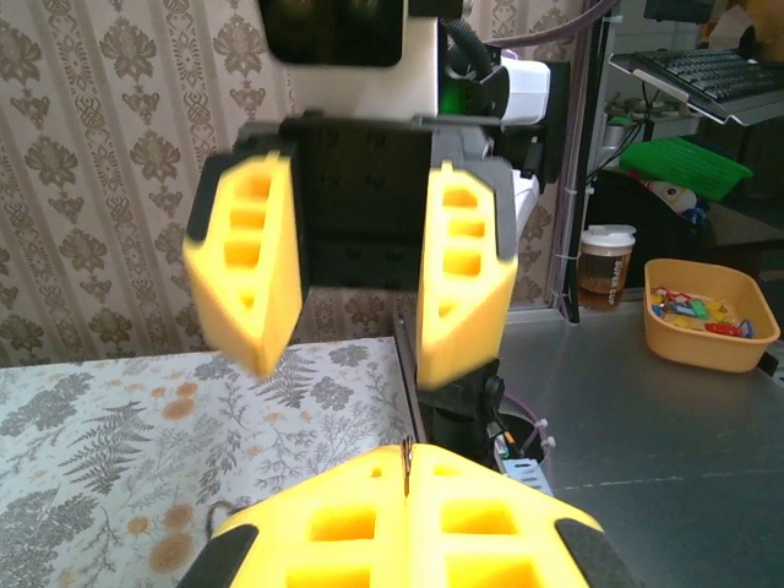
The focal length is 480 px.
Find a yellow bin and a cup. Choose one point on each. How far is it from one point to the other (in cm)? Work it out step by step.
Yellow bin: at (695, 348), depth ≈ 66.2 cm
Cup: at (605, 244), depth ≈ 77.6 cm
Gap in the image plane ≈ 17.5 cm
Depth gap = 77.6 − 66.2 = 11.4 cm
Distance = √(gap in the image plane² + depth gap²) = √(17.5² + 11.4²) = 20.9 cm
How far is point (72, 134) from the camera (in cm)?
64.9
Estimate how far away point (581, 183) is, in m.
0.73
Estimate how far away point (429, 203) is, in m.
0.14
